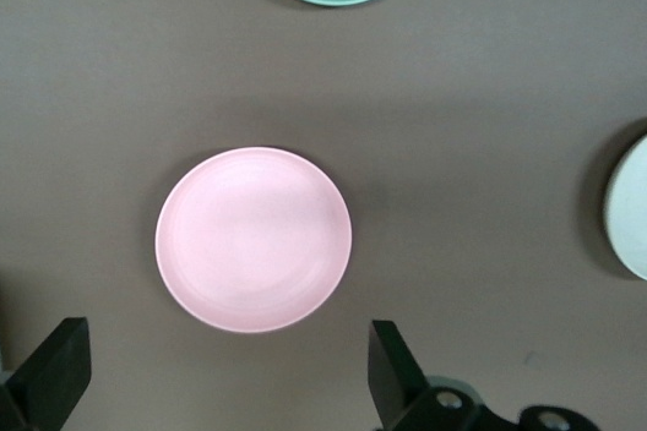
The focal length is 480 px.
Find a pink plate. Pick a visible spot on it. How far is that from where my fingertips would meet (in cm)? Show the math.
Where the fingertips would meet: pixel (228, 348), depth ≈ 16.4 cm
Pink plate: pixel (256, 234), depth ≈ 50.3 cm
Ahead = object depth - fingertip depth = 50.3 - 16.4 = 33.9 cm
Right of the fingertips ≈ 0.8 cm
Down from the fingertips ≈ 0.7 cm
Total distance = sqrt(ahead^2 + right^2 + down^2) = sqrt(33.9^2 + 0.8^2 + 0.7^2) = 33.9 cm
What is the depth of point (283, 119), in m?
0.49
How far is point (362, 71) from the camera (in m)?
0.49
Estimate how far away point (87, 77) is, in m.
0.46
